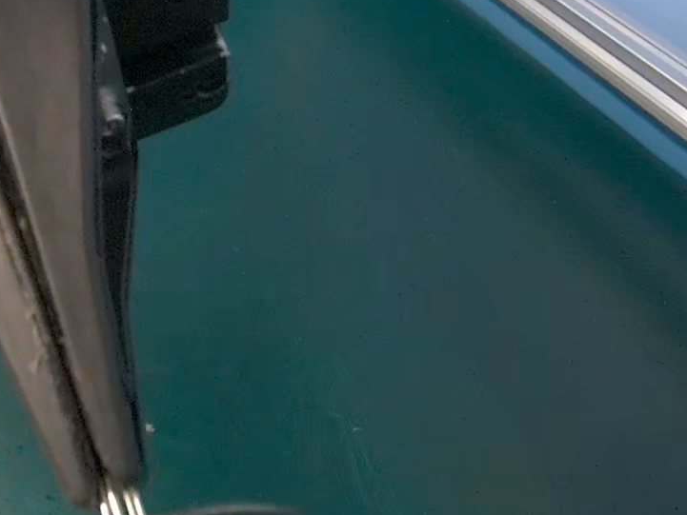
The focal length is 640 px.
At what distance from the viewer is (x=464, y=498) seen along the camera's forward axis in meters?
0.419

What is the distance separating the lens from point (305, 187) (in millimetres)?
542

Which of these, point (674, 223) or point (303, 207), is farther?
point (674, 223)

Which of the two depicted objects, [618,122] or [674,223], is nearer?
[674,223]

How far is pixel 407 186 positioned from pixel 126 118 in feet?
1.460

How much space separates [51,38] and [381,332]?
402 mm

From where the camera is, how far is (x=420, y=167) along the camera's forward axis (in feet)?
1.880

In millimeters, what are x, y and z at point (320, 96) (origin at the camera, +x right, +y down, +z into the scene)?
(-26, -139, 611)

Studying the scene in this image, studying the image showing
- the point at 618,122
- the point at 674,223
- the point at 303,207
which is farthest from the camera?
the point at 618,122

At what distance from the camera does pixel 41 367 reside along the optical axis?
8.4cm

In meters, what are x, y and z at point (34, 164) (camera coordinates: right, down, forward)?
(-0.044, -0.013, 0.084)

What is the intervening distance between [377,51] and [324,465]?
15.55 inches

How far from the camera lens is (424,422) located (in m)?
0.441

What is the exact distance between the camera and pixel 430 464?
1.400 ft

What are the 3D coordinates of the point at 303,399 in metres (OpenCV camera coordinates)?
(-0.030, 0.085, 0.433)

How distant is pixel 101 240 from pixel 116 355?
16 mm

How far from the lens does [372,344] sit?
0.467 metres

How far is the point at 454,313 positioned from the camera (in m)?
0.493

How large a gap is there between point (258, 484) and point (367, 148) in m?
0.291

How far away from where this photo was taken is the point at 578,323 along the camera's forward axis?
1.665 ft

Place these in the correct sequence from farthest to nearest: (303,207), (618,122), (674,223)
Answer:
(618,122), (674,223), (303,207)

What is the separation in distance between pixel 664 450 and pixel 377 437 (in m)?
0.162
